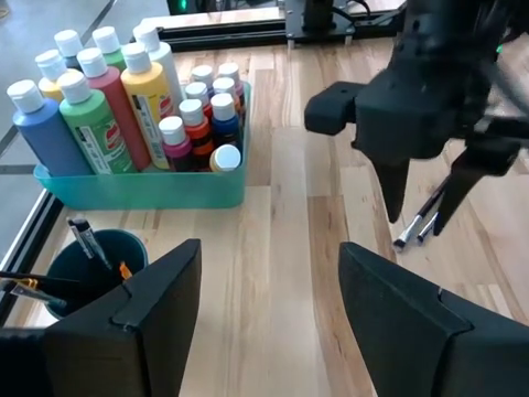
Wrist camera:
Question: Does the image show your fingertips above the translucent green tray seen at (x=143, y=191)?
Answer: Nope.

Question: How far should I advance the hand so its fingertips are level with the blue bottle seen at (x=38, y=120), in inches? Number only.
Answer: 10.8

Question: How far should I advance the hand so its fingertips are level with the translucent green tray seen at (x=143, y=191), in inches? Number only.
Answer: 12.1

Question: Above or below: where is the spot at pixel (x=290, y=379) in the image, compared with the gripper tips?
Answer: Below.

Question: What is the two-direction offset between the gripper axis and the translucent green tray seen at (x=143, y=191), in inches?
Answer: 5.0 left and 3.1 down

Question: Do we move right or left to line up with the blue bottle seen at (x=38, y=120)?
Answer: left

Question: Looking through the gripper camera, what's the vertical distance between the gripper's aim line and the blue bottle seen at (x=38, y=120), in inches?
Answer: 0.3 up

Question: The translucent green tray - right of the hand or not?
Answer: Nope.

